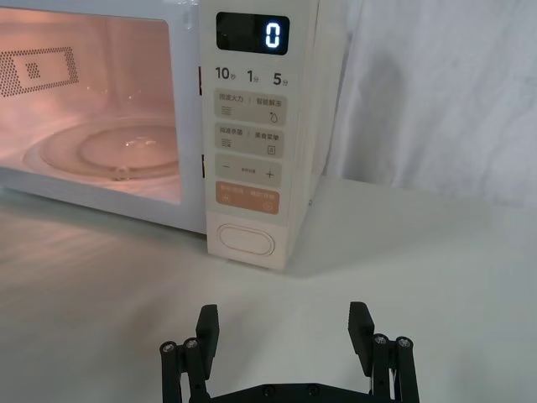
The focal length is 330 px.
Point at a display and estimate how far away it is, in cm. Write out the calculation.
Position in the image: (241, 33)
Edge pixels: (216, 30), (289, 36)
Size in the image = √((289 − 216)² + (36 − 30)²) = 73 px
Actual size ≈ 5.2 cm
Distance = focal length × actual size ÷ size in the image = 330 × 5.2 ÷ 73 = 23.5 cm
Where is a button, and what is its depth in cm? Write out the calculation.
Position in the image: (245, 239)
Edge pixels: (218, 234), (274, 246)
Size in the image = √((274 − 218)² + (246 − 234)²) = 57 px
Actual size ≈ 5.6 cm
Distance = focal length × actual size ÷ size in the image = 330 × 5.6 ÷ 57 = 32.4 cm
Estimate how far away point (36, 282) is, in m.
0.31
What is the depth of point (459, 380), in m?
0.25
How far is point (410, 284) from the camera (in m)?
0.34
